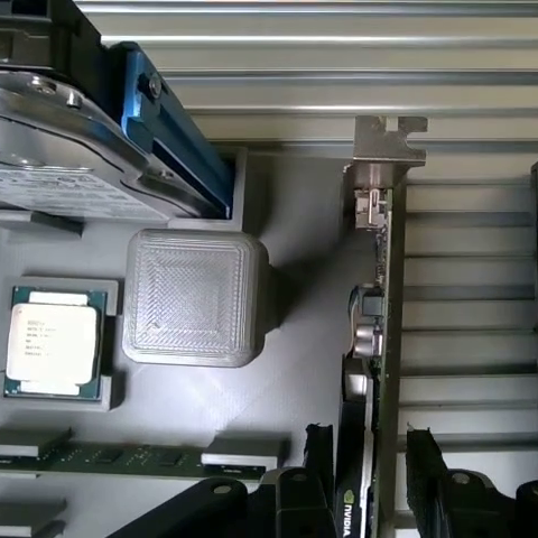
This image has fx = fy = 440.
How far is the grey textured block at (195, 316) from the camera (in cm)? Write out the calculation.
Real span ~ 2.8 cm
Opposite edges: (193, 366), (200, 230)
Span in the image = sqrt((200 - 193)**2 + (366 - 230)**2) = 136 px
Distance = focal length * real span / span in the image = 440 * 2.8 / 136 = 9.1 cm
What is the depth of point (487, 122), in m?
0.245
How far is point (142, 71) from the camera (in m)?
0.108
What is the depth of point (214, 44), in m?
0.246
